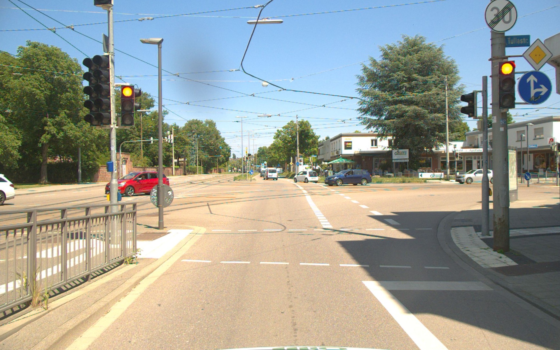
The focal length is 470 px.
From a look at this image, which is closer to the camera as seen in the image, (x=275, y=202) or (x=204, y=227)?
(x=204, y=227)

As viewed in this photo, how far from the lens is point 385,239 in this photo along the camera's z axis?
34.5 feet

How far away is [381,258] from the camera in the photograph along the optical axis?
836 centimetres

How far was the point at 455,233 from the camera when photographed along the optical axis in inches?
444

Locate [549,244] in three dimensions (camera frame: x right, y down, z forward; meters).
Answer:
(5.06, 1.31, 8.98)

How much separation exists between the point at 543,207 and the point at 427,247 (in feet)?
28.8

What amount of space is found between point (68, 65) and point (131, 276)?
49.1 meters

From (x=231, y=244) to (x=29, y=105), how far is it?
44243mm

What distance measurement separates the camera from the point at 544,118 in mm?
57499

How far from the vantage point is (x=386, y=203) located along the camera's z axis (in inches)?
823

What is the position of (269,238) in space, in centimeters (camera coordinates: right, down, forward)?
(-34, 146, 1093)

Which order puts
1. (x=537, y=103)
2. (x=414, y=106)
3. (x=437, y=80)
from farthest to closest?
1. (x=437, y=80)
2. (x=414, y=106)
3. (x=537, y=103)

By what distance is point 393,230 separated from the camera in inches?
473

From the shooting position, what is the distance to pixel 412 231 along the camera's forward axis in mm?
11712

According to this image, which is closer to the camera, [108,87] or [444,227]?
[108,87]

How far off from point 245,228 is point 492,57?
7.08 m

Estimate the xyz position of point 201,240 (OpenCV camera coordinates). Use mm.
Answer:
(-1853, 1442, 10489)

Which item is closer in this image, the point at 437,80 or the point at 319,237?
the point at 319,237

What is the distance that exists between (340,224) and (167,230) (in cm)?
468

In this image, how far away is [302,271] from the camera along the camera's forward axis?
719 centimetres

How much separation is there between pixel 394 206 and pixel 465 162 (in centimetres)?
5775

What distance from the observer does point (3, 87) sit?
53080mm

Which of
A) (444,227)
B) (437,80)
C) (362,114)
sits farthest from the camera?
(362,114)
